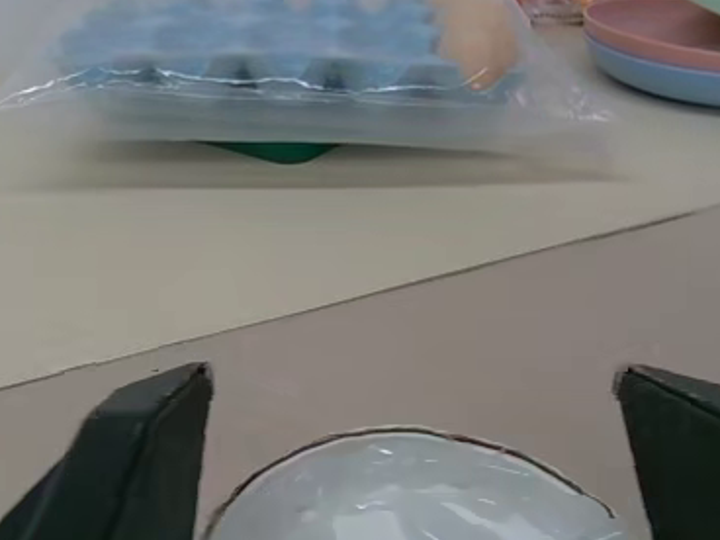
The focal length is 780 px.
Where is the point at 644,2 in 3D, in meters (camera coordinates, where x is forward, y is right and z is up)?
(0.582, 0.206, 0.193)

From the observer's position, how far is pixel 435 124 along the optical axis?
37.5 centimetres

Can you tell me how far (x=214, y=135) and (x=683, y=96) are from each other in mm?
289

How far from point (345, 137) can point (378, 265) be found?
88 mm

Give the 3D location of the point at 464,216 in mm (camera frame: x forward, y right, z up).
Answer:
(352, 47, 24)

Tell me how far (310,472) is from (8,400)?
0.17 metres

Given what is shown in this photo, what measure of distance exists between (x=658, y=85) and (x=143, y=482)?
0.48 metres

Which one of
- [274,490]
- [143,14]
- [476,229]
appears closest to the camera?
[274,490]

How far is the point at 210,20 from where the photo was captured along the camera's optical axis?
1.315ft

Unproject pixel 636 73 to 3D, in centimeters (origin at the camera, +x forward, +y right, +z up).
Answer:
(49.6, 17.2, 12.2)

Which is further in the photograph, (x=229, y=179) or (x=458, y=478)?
(x=229, y=179)

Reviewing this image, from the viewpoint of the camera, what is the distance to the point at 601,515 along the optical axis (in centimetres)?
9.4

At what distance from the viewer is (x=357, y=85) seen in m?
0.37

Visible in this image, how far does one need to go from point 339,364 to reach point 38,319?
0.370 feet

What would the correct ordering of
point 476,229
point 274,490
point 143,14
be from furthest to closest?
point 143,14 → point 476,229 → point 274,490

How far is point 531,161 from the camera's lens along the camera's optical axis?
409mm

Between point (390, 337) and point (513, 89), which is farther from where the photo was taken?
point (513, 89)

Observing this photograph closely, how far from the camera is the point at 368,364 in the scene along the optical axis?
0.822 ft

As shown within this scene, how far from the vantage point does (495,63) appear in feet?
1.26

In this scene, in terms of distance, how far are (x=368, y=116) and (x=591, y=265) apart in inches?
4.96

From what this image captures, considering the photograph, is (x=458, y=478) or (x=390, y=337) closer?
(x=458, y=478)

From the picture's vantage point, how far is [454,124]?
0.38 metres

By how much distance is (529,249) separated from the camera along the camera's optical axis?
1.057 feet
